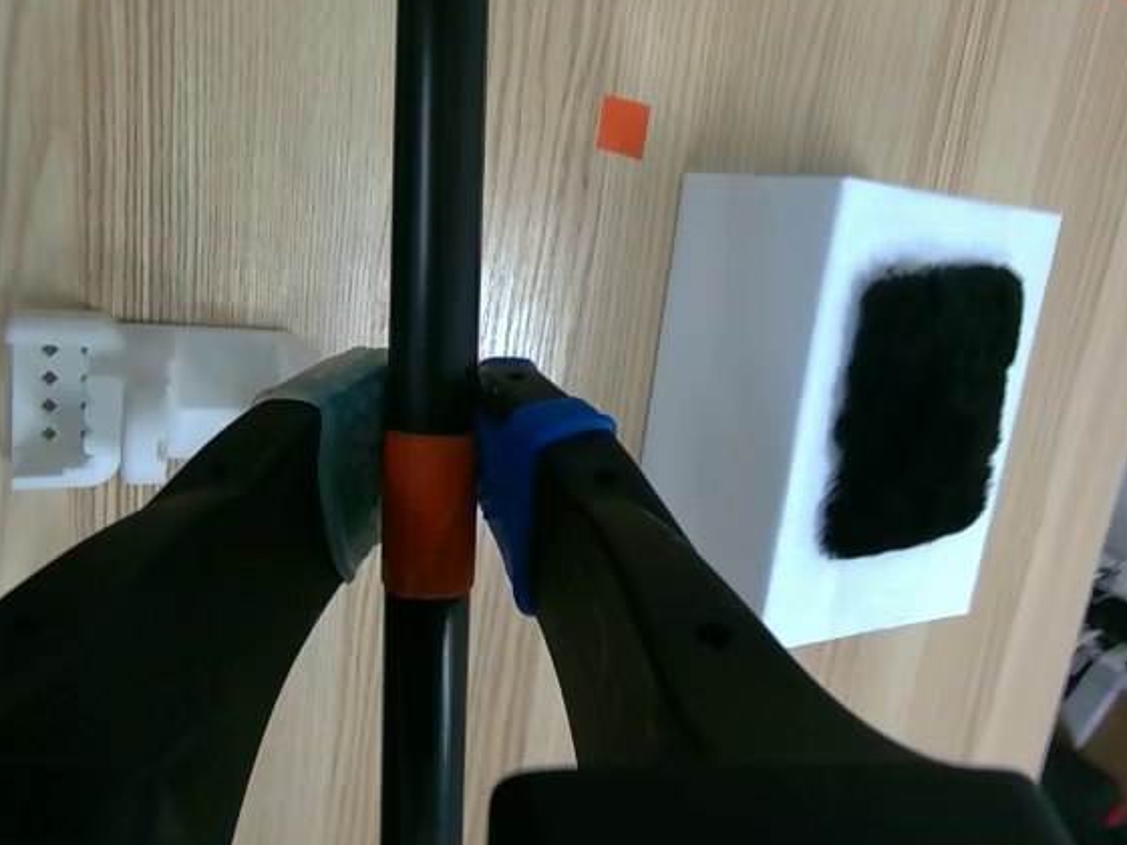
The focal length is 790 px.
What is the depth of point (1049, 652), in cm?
47.7
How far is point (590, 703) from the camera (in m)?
0.08
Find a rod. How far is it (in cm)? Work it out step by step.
Position in the image: (441, 63)
Opposite edges: (388, 364), (475, 367)
Span in the image = √((475 - 388)² + (367 - 364)²) = 87 px
Actual span ≈ 1.1 cm
Distance from the camera = focal length × actual span / span in the image = 790 × 1.1 / 87 = 10.0 cm
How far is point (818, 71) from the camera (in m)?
0.31
